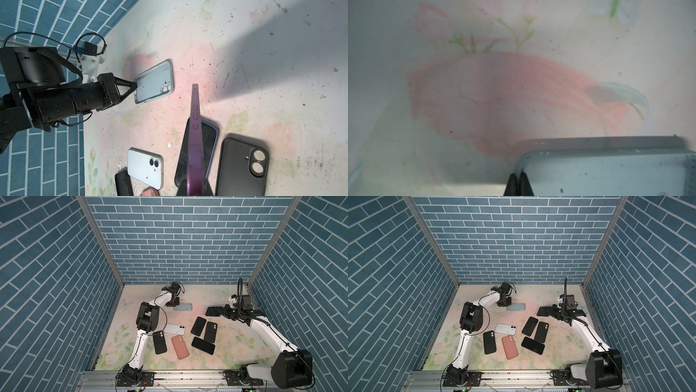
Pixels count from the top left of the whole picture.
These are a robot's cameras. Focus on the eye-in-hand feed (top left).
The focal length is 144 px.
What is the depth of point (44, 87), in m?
0.239
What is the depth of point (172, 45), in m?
0.341
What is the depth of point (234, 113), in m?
0.247
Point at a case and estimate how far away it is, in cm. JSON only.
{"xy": [155, 83], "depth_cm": 37.1}
